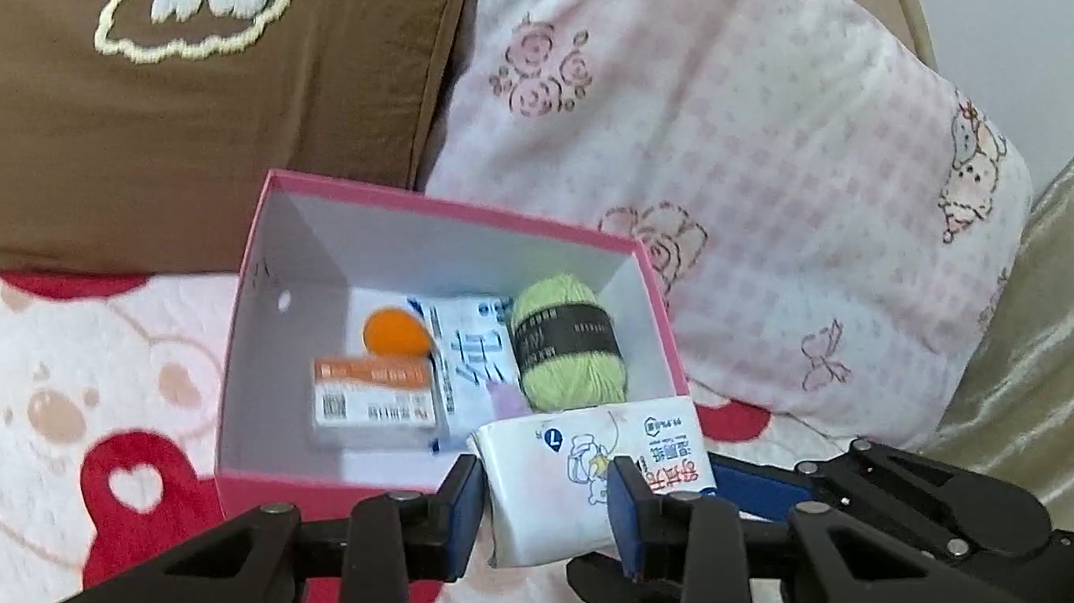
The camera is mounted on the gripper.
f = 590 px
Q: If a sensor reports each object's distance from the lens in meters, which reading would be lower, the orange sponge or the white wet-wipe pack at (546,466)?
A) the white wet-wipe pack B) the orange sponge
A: A
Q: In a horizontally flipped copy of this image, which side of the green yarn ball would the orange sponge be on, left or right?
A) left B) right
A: B
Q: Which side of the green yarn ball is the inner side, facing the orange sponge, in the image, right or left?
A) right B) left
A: B
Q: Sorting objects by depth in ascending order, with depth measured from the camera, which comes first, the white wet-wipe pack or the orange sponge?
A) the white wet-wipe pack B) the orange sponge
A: A
